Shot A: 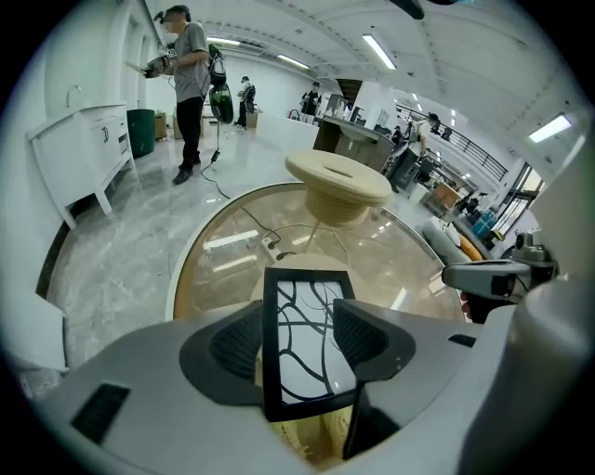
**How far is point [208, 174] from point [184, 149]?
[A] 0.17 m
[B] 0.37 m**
B

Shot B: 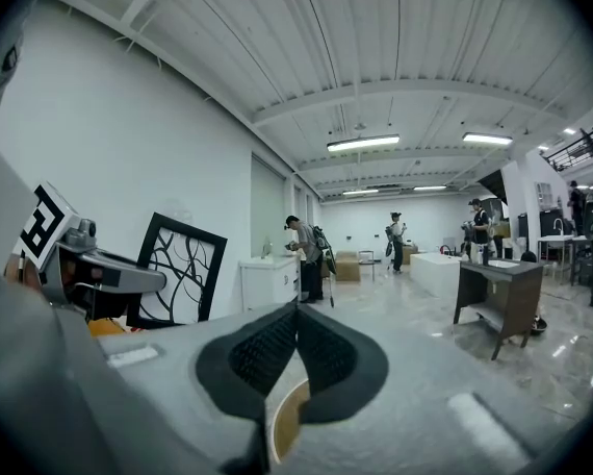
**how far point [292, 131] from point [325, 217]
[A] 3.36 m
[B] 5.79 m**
A

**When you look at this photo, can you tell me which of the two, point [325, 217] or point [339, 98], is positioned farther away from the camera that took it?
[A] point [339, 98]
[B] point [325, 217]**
B

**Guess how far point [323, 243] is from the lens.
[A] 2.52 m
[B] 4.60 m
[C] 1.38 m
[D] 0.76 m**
A

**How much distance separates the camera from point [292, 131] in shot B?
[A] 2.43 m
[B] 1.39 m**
A

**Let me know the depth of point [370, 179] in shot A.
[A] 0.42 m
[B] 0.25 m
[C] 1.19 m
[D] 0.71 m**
B

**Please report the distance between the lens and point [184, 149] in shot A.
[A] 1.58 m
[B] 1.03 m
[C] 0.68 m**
B

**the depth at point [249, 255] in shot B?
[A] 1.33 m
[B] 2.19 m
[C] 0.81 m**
B

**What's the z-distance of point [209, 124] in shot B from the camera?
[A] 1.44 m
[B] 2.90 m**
A

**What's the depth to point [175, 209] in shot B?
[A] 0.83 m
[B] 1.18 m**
B

